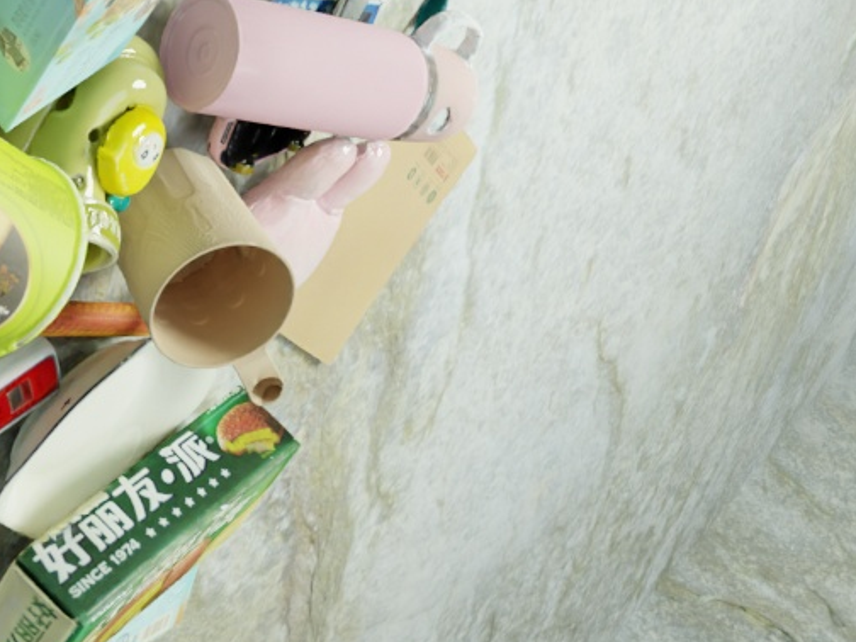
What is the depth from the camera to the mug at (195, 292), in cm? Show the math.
Edge pixels: (141, 190), (278, 398)
Real span parallel to the image plane ≈ 14.1 cm
Apparent span = sqrt((278 - 141)^2 + (398 - 190)^2) = 249 px
Focal length ≈ 1560 px
Distance from the camera = focal length * real span / apparent span = 1560 * 14.1 / 249 = 88.3 cm
